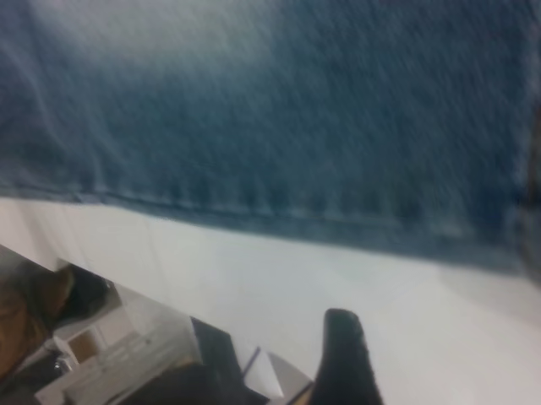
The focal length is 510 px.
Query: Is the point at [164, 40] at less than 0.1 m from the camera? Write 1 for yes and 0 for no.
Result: 0
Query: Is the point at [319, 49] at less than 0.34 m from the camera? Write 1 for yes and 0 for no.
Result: 1
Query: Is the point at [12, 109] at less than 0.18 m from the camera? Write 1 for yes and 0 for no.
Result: 0
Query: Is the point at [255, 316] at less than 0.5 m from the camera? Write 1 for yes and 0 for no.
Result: 1
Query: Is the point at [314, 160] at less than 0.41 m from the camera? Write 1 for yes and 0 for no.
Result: 1
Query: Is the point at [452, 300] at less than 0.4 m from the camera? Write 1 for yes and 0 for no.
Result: 1
